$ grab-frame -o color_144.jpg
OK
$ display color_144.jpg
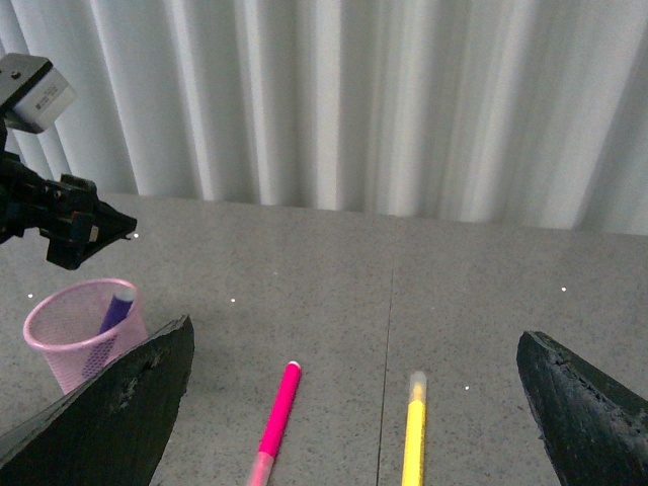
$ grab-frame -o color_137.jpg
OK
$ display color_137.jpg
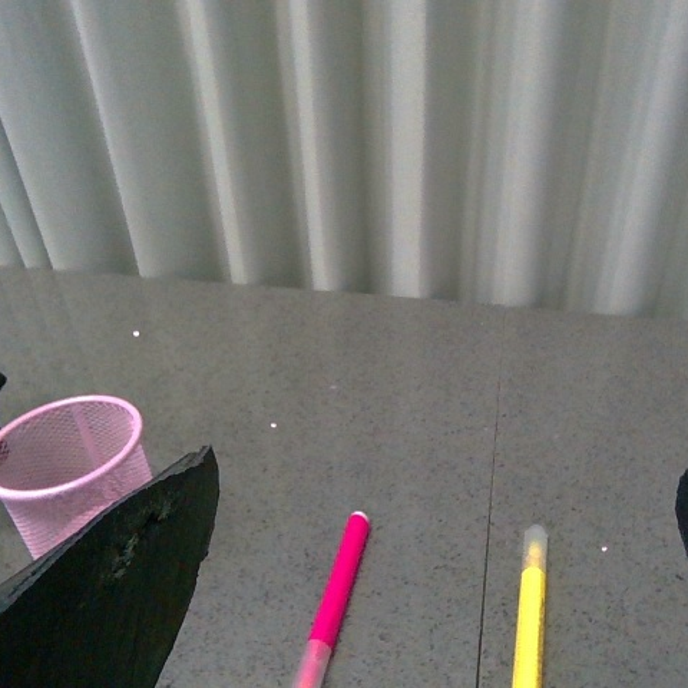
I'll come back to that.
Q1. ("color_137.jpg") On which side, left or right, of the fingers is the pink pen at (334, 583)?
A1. left

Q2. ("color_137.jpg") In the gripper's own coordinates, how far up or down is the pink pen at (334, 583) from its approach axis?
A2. 230 millimetres down in the wrist view.

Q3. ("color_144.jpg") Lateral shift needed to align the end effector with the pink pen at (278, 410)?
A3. Just about 48 millimetres left.

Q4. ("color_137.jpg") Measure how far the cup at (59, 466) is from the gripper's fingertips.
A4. 367 millimetres from the fingertips.

